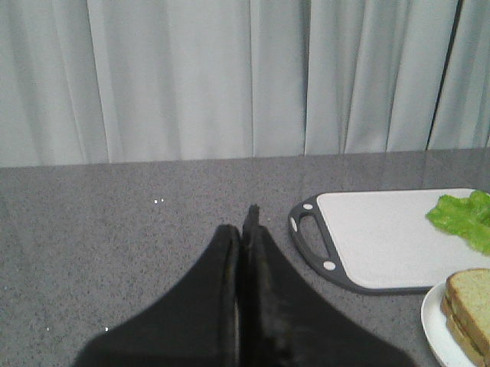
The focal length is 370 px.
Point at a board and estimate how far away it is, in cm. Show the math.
Position in the image: (383, 238)
Edge pixels: (296, 246), (462, 240)
Size in the image = √((462 - 296)² + (246 - 240)²) = 166 px
True size ≈ 24.1 cm
Distance = focal length × true size / size in the image = 370 × 24.1 / 166 = 53.7 cm
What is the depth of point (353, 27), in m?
0.733
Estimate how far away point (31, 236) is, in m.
0.579
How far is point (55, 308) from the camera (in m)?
0.449
